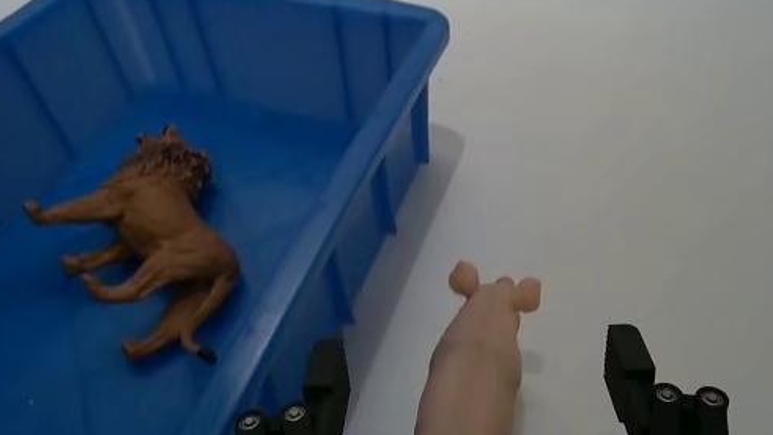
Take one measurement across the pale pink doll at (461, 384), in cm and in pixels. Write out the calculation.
True size ≈ 2.8 cm
Endpoints: (429, 376), (519, 400)
Apparent size = √((519 - 429)² + (400 - 376)²) = 93 px
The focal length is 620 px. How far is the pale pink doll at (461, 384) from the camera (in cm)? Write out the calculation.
Depth = focal length × true size / apparent size = 620 × 2.8 / 93 = 18.7 cm
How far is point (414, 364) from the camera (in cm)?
23.3
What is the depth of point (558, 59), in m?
0.36
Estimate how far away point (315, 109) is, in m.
0.32
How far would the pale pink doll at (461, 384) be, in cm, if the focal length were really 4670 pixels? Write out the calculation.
Depth = focal length × true size / apparent size = 4670 × 2.8 / 93 = 140.6 cm
